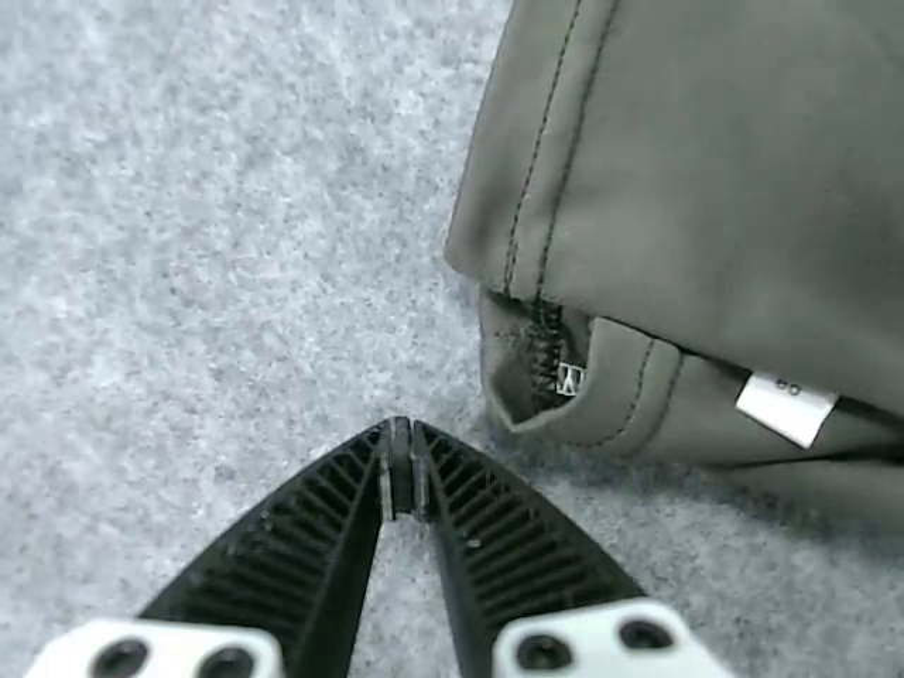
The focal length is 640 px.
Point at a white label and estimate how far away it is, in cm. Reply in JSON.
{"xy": [787, 407], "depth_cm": 11.8}
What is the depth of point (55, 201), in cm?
13.3
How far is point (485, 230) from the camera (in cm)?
12.1
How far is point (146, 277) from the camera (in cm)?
13.3
